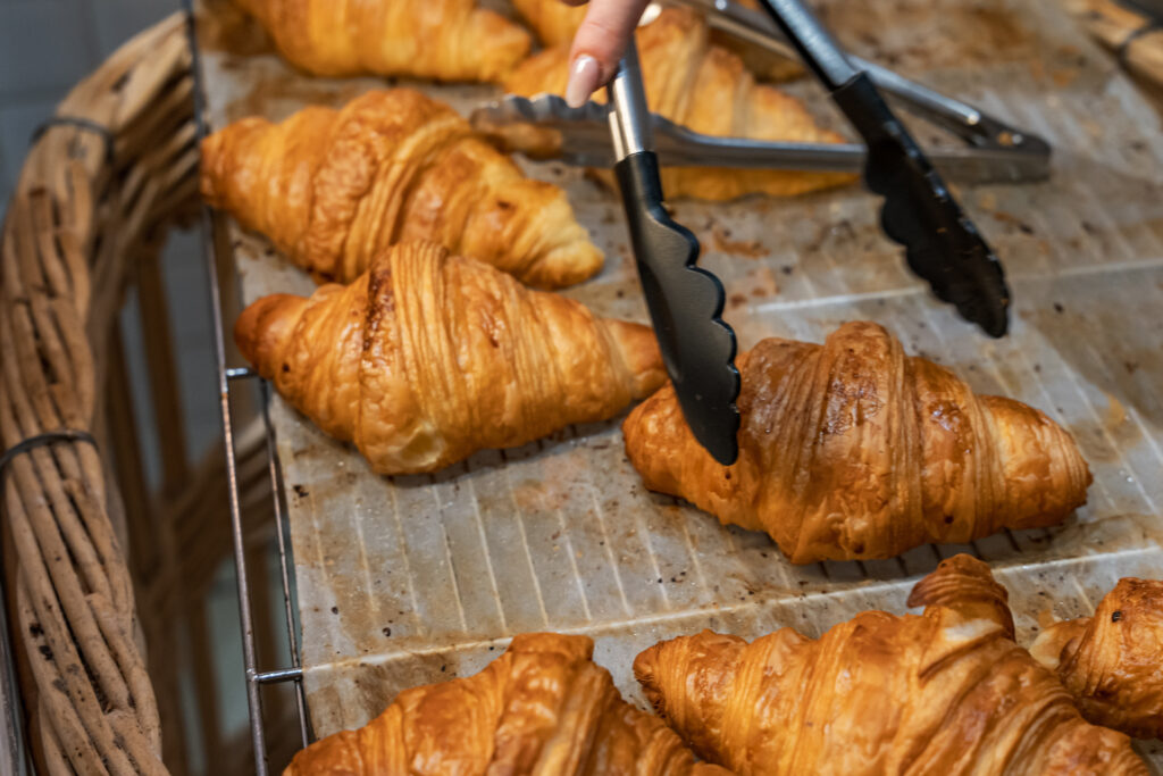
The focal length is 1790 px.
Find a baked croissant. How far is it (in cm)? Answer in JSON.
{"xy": [863, 451], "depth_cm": 57.3}
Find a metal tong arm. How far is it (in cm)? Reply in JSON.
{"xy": [728, 150], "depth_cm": 70.3}
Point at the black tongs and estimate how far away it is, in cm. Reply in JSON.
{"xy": [674, 277], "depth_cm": 56.0}
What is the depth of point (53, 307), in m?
0.67
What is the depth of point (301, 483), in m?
0.62
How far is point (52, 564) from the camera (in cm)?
59.4
